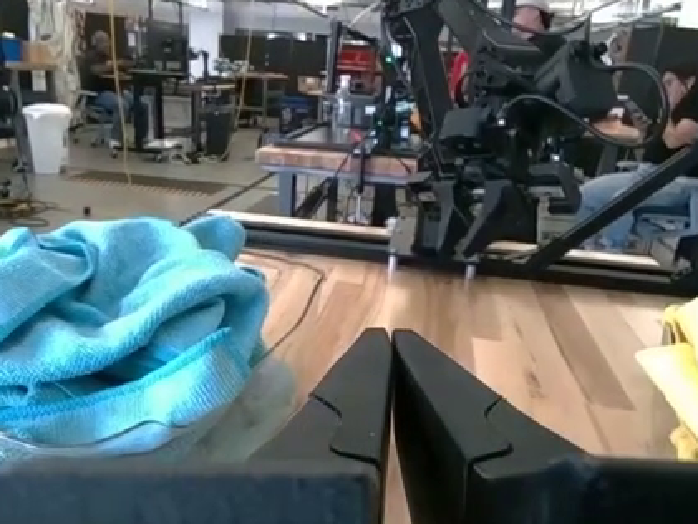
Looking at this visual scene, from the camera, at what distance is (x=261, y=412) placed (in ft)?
1.27

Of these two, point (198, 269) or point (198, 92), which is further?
point (198, 92)

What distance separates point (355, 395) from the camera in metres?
0.07

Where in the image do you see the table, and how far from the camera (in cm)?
(557,329), 59.1 cm

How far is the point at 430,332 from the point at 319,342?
4.78 inches

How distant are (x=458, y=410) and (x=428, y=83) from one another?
701mm

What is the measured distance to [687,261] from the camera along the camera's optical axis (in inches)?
29.13

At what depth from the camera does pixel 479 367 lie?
19.68 inches

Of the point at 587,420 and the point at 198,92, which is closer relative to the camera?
the point at 587,420

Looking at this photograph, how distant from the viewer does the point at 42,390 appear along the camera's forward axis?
0.25m

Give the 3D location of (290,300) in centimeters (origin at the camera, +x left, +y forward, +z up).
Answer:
(6.7, 62.0, -4.5)

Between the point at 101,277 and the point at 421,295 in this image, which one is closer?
the point at 101,277

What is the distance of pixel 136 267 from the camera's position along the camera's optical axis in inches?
13.16

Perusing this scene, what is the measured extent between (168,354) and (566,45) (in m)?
0.46

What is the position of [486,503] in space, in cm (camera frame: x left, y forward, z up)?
(-1.4, 5.5, -2.5)

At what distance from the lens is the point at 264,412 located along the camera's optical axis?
39.0cm

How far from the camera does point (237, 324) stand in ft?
1.01

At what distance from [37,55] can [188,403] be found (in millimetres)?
4429
